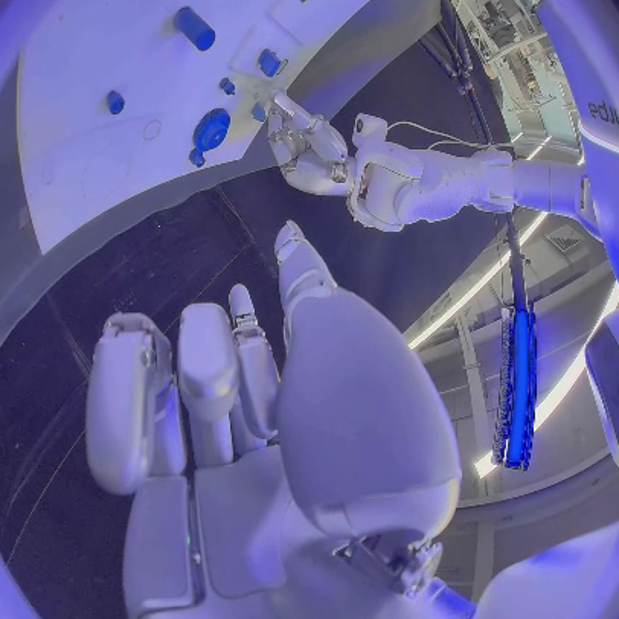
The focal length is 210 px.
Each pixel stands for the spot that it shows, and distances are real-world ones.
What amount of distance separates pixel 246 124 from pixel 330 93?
0.935 feet

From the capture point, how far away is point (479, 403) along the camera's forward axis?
1.659 meters

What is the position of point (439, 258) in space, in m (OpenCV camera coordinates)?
(0.801, -0.257, 1.106)

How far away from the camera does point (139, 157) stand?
0.164 m

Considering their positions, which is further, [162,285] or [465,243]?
[465,243]

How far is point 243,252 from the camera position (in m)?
0.979

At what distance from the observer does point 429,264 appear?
111.8 cm

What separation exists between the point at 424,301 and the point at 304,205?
87.6cm

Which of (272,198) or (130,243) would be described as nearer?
(130,243)

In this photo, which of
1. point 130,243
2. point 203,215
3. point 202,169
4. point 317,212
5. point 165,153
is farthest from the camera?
point 317,212

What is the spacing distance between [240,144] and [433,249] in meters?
1.147

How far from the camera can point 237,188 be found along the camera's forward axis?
914mm

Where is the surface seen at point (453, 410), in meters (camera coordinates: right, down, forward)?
(1.930, 1.053, 2.209)

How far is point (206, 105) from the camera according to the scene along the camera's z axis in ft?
0.641

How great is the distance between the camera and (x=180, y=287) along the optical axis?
2.308 feet

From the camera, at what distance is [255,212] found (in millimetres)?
971

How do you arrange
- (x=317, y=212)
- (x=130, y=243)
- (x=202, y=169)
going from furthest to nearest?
(x=317, y=212) → (x=130, y=243) → (x=202, y=169)

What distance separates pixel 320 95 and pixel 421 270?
3.269 feet

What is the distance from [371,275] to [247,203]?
0.735 meters

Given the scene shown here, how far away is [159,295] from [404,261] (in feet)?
3.998

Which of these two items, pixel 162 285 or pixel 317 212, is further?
pixel 317 212

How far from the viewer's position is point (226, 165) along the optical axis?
1.228 feet

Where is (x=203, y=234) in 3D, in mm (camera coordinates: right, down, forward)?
(-463, -271, 807)
